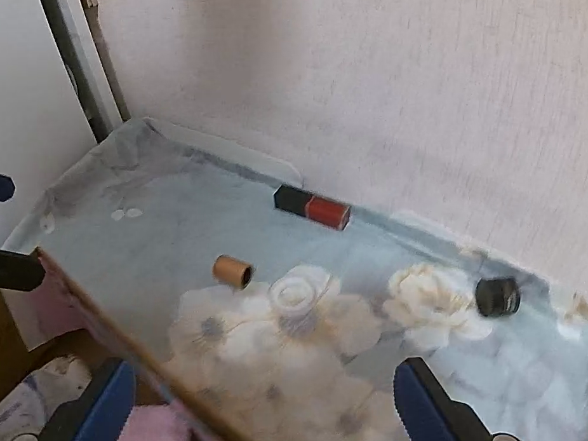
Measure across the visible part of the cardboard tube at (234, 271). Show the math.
Real size ≈ 3.9 cm
Edge pixels: (214, 262), (251, 280)
Size in the image = sqrt((251 - 214)^2 + (280 - 262)^2) = 41 px
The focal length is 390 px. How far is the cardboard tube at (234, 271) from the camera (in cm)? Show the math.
Distance from the camera = focal length * real size / size in the image = 390 * 3.9 / 41 = 37.1 cm
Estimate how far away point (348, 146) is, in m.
0.347
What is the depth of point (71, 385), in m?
0.270
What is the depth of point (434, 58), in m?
0.236
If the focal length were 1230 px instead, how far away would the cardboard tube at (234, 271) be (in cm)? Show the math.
Distance from the camera = focal length * real size / size in the image = 1230 * 3.9 / 41 = 117.0 cm
